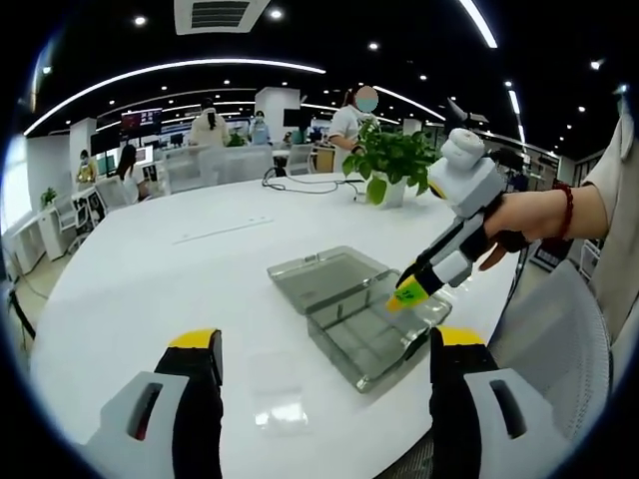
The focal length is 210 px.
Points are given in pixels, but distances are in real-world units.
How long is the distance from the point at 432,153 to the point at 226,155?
3.262 ft

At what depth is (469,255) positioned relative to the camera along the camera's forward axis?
0.167 m

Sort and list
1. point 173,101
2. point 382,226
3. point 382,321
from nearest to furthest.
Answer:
point 382,321 < point 382,226 < point 173,101

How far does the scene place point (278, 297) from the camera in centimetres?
31.0

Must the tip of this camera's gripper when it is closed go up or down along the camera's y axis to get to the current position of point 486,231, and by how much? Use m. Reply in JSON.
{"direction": "up", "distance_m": 0.066}

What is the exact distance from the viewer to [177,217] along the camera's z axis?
1.931 feet

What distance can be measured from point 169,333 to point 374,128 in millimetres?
838

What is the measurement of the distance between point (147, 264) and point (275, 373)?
14.83 inches

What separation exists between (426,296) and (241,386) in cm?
22.3

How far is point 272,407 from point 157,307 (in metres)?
0.243

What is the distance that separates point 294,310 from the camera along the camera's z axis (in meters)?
0.289

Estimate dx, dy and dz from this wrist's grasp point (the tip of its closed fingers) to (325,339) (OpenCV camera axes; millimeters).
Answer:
(-2, 46, 85)

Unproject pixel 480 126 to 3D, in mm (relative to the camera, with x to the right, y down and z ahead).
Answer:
(4236, -3043, 3909)

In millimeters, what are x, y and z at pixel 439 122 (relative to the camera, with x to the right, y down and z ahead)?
(3252, -3276, 4619)

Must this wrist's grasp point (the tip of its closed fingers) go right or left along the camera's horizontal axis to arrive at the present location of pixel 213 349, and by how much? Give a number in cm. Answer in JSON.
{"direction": "left", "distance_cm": 5.6}

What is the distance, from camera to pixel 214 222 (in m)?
0.557

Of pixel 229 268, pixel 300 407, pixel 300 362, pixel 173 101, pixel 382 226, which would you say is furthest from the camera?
pixel 173 101

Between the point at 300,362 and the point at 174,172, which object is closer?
the point at 300,362

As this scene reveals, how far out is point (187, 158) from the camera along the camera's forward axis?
1349mm

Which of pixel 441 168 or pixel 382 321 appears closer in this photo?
pixel 441 168

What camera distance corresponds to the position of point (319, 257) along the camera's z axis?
36.9cm

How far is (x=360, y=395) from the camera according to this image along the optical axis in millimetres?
175

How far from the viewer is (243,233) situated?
50.4 centimetres

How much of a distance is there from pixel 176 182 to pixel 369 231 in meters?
1.672

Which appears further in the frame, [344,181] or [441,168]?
[344,181]

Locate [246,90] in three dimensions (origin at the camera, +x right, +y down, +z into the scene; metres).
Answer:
(-2.146, -4.069, 4.437)

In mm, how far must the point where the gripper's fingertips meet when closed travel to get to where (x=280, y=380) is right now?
131
